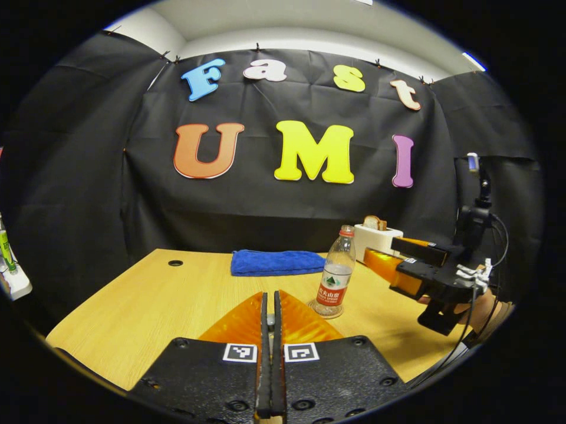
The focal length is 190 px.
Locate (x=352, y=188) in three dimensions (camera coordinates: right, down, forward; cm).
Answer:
(29.5, -11.2, 75.7)

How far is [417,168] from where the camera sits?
2.463 feet

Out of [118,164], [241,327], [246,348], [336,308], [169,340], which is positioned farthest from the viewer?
[118,164]

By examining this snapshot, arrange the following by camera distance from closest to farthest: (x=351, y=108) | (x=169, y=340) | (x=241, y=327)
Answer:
(x=241, y=327) → (x=169, y=340) → (x=351, y=108)

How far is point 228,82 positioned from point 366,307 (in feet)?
3.874

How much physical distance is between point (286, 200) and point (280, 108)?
480mm

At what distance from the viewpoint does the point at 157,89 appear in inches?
25.20

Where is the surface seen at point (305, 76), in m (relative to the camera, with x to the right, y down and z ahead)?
(0.133, -0.798, 0.735)

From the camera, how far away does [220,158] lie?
2.371 feet

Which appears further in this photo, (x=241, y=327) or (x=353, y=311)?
(x=353, y=311)

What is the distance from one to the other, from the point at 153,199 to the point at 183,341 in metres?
0.809

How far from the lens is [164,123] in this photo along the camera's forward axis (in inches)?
26.49

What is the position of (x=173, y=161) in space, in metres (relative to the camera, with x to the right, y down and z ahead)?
(-0.476, -0.256, 0.695)

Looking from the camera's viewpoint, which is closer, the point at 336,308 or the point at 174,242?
the point at 336,308

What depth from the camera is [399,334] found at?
0.244m

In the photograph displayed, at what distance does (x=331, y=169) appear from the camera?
75.6 centimetres

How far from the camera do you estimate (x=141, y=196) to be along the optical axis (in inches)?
26.40

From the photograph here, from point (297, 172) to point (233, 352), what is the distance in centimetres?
74.1

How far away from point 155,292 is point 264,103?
915mm

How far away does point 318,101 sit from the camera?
29.48 inches

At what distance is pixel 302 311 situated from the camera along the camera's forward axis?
0.107 metres

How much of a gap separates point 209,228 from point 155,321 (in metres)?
0.502

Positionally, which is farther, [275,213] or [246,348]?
[275,213]
